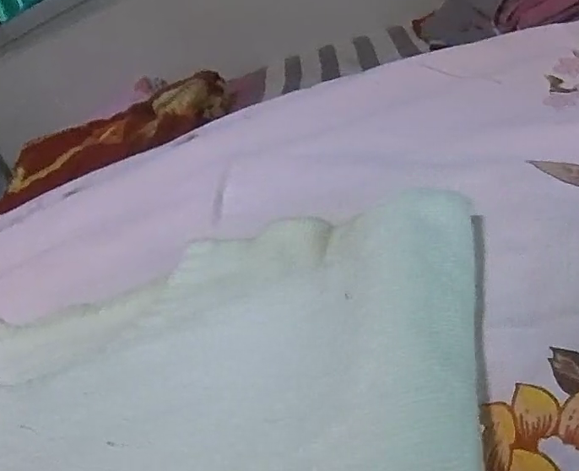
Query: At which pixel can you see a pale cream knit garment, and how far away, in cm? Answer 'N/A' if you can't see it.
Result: (214, 402), 21.6cm
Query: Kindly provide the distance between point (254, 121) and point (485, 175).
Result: 21.6cm
